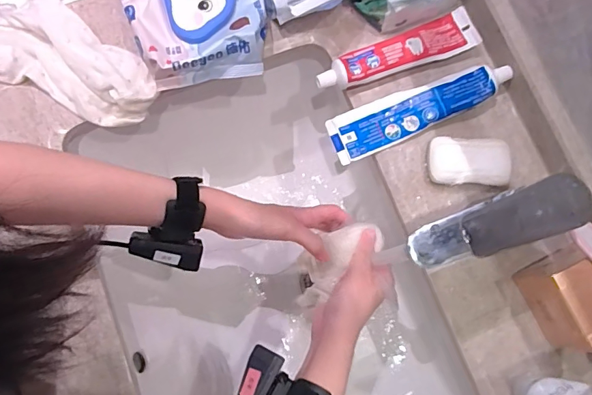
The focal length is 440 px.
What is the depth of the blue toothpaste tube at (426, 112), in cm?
46.5
